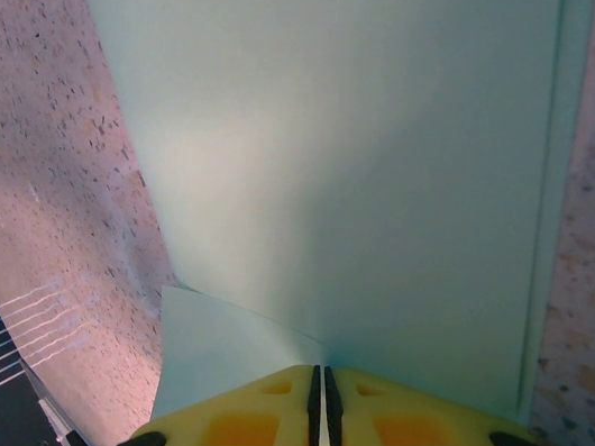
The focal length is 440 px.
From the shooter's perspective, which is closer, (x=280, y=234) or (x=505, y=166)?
(x=505, y=166)

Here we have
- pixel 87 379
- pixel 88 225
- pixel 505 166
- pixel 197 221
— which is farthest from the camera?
pixel 87 379

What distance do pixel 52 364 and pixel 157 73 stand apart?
43.2 cm

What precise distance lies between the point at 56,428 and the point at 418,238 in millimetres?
781

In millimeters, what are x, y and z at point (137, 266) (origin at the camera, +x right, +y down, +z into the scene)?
(-54, 15, 152)

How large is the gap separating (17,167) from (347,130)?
20.7cm

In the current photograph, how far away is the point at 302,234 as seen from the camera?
81 mm

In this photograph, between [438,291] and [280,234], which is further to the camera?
[280,234]

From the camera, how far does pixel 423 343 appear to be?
0.230 ft

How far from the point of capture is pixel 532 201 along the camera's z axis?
0.049m

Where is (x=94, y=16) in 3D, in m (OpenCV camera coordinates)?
(-0.047, -0.048, 0.104)

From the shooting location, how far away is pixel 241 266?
10.1 centimetres

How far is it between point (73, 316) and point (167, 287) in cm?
16.0

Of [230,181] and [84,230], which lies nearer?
[230,181]

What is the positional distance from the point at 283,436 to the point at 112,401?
0.265 m

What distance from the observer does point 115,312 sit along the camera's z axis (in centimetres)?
19.4

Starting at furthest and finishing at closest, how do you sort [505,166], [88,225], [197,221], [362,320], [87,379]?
[87,379], [88,225], [197,221], [362,320], [505,166]

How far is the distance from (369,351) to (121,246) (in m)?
0.105

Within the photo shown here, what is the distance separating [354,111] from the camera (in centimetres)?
6.2

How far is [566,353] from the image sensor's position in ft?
0.175

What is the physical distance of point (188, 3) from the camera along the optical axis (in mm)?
78

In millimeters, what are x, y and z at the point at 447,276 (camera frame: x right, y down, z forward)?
(21, 8, 62)

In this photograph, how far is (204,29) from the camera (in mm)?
78
